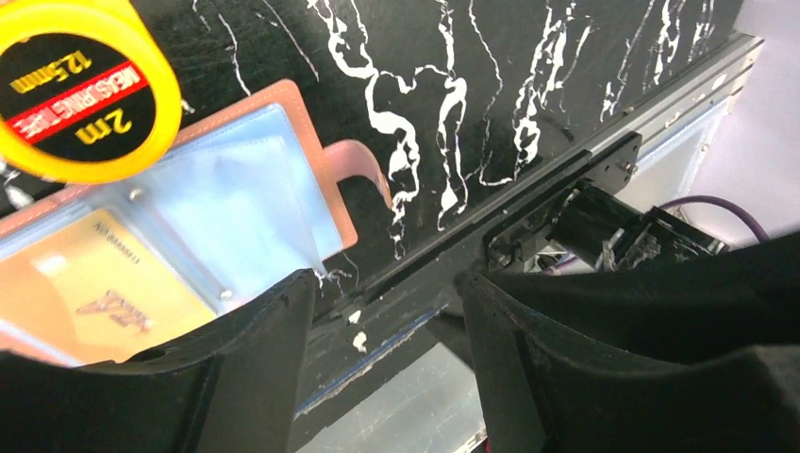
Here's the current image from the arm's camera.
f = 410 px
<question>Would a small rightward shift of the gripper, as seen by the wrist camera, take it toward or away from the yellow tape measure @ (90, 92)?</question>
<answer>Away from.</answer>
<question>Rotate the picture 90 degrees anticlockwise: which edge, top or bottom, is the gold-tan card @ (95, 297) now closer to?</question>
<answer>Bottom.</answer>
